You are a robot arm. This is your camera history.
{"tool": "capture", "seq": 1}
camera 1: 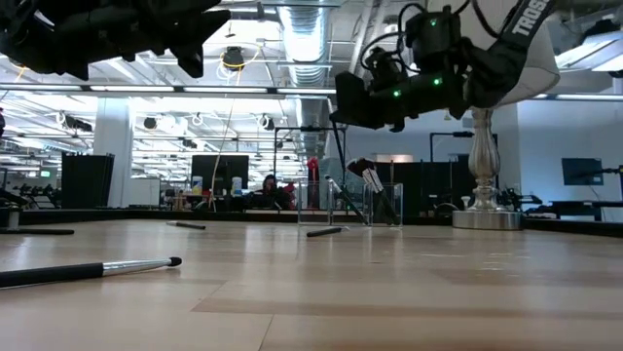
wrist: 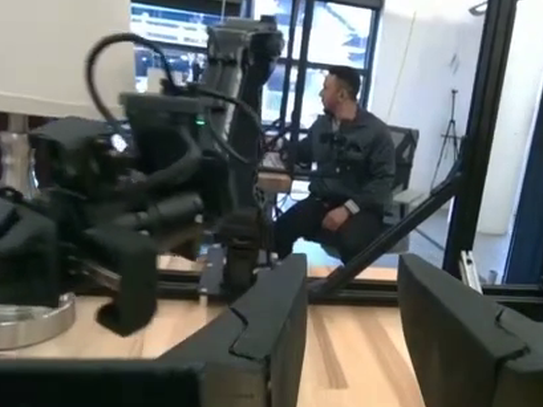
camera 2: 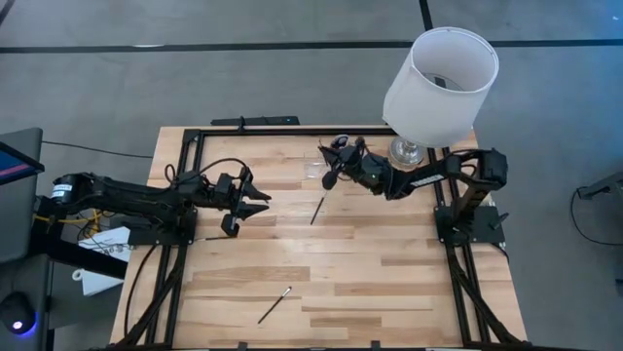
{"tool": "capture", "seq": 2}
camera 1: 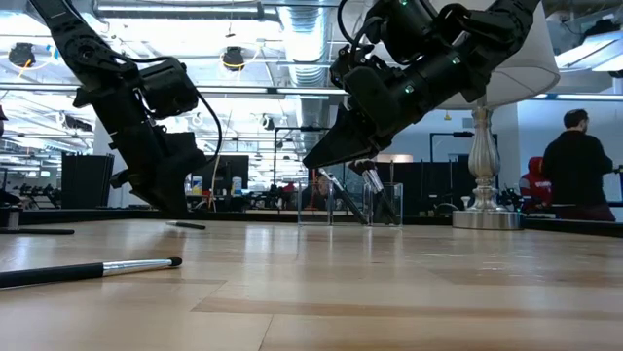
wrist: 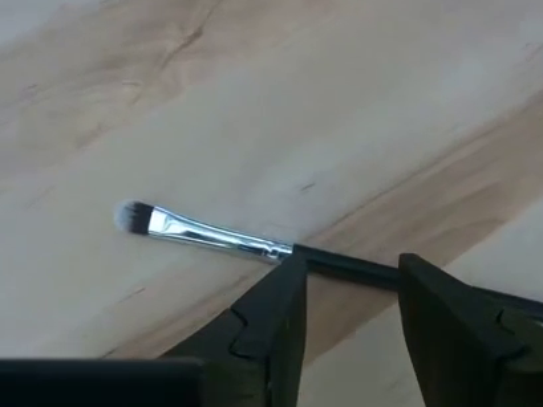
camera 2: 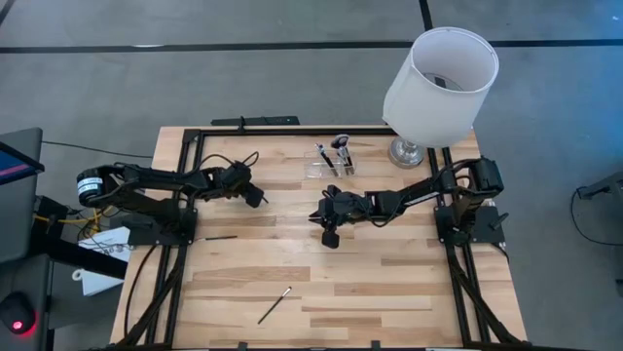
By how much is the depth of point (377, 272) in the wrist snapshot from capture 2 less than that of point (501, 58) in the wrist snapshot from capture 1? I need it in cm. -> 51.1 cm
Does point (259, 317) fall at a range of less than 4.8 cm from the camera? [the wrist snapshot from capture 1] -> no
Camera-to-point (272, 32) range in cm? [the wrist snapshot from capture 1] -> 54.6 cm
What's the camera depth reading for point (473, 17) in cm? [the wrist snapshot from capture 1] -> 389.7 cm
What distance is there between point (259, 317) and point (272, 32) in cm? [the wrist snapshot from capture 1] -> 53.0 cm
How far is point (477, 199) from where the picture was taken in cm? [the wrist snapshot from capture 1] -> 68.0 cm
